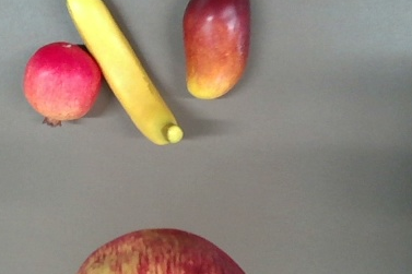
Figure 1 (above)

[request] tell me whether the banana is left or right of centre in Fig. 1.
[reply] Left
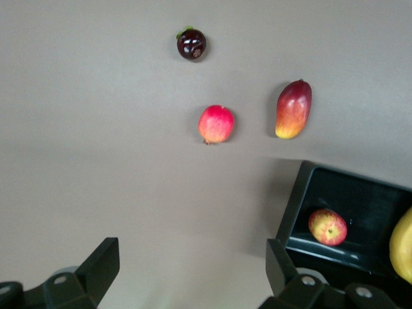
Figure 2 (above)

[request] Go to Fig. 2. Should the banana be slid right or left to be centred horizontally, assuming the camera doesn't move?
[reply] Left
